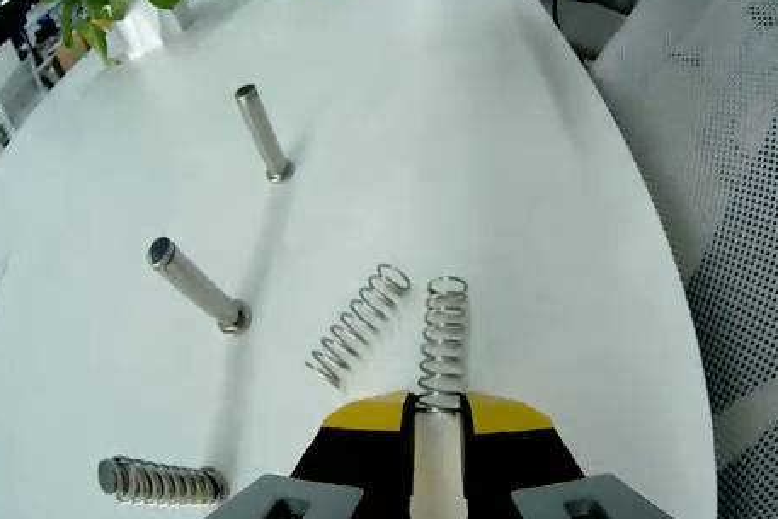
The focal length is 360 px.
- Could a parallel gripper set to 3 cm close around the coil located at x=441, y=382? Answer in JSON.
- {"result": true}
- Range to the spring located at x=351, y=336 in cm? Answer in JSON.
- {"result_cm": 13.9}
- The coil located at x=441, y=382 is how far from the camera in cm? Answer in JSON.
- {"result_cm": 12.7}
